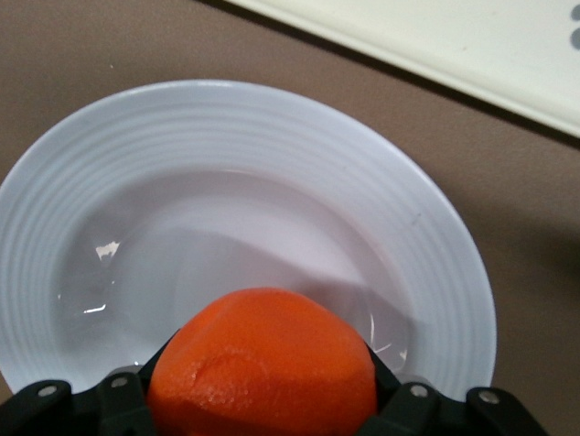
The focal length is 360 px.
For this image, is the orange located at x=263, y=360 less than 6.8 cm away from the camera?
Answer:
No
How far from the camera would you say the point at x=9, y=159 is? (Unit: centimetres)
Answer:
Roughly 17 cm.
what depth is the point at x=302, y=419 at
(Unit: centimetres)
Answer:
9 cm from the camera.
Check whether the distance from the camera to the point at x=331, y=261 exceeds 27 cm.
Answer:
No
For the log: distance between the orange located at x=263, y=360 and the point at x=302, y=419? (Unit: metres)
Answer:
Close to 0.02 m.
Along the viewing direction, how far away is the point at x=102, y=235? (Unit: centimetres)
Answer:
It's 15 cm away.
